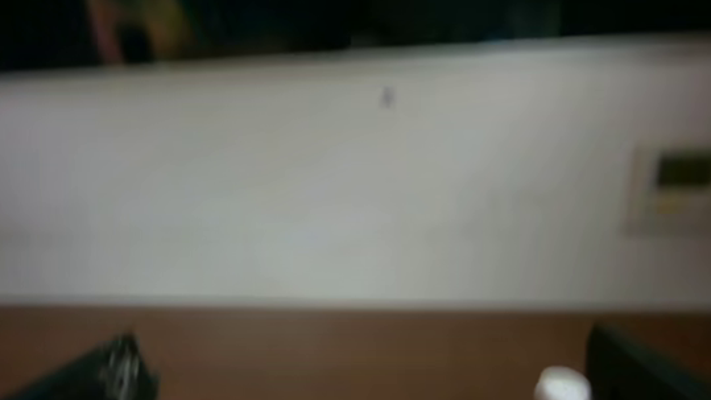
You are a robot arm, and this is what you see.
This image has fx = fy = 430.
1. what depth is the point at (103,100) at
Roughly 0.649 m.
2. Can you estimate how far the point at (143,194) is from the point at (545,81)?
About 0.634 m apart.
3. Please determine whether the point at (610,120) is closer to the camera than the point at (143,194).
yes
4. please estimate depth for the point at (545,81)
Estimated at 0.580 m.
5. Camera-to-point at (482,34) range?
Maybe 0.572 m.
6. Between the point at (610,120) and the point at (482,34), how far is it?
Looks like 0.211 m.
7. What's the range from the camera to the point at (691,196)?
0.604 m or so.
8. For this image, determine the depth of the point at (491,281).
Depth: 0.681 m.
